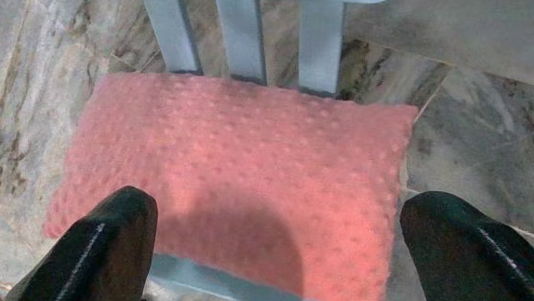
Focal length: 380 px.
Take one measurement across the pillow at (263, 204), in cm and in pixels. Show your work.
Actual size ≈ 38.3 cm
Endpoints: (64, 173), (393, 225)
Size in the image = sqrt((393 - 64)^2 + (225 - 173)^2) = 333 px
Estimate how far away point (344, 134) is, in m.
0.392
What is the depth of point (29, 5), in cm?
108.5
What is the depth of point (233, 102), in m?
0.425
